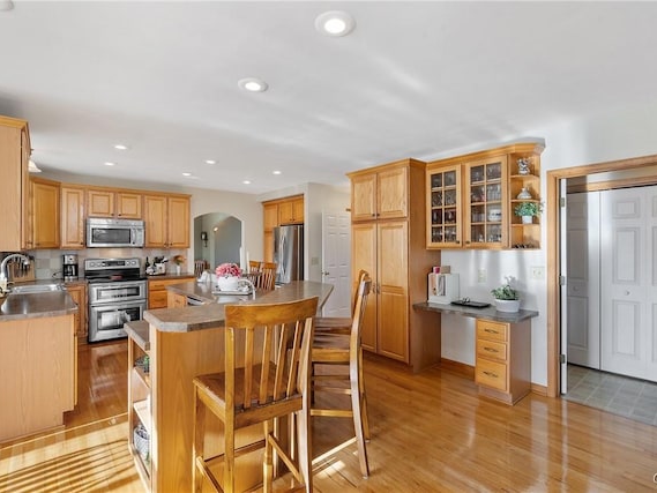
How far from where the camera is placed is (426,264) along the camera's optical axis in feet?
13.2

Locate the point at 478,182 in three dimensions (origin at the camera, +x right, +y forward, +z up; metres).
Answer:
(1.52, 3.54, 0.64)

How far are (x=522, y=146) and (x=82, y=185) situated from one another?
5656 millimetres

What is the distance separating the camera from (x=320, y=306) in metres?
2.32

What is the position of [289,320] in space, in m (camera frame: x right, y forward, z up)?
(-0.17, 1.50, -0.31)

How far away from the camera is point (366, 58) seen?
2.05 metres

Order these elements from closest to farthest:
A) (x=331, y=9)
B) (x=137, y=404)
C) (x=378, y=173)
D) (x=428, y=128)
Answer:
(x=331, y=9), (x=137, y=404), (x=428, y=128), (x=378, y=173)

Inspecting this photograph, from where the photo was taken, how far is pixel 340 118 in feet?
9.95

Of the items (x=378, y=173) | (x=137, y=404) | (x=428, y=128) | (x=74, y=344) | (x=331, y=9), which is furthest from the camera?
(x=378, y=173)

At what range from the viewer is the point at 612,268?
378 centimetres

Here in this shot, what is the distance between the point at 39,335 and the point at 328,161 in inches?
132

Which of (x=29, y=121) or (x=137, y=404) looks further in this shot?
(x=29, y=121)

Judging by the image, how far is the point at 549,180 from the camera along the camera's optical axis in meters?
3.25

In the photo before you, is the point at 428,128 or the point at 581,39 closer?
the point at 581,39

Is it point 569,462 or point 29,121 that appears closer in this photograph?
point 569,462

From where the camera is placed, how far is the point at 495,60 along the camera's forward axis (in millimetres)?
2082

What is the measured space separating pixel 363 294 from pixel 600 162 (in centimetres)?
243

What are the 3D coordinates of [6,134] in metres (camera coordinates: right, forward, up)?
(-2.27, 2.49, 0.79)

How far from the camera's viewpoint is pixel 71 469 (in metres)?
2.17

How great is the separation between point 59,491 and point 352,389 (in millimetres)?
1750

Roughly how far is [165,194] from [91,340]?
241 centimetres

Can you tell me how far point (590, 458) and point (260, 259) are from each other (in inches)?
234

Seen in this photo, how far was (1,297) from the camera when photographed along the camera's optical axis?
2.63 meters
